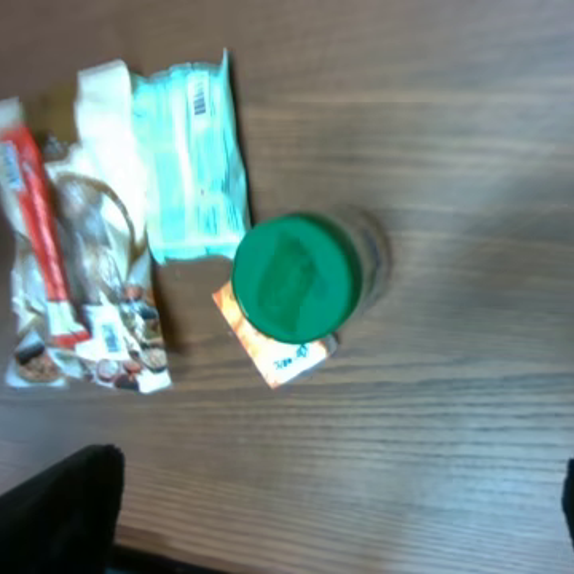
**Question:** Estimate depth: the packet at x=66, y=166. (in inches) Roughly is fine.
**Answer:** From the lens, the packet at x=66, y=166 is about 14 inches away.

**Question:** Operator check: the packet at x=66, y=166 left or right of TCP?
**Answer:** With respect to the fingers, the packet at x=66, y=166 is located on the left.

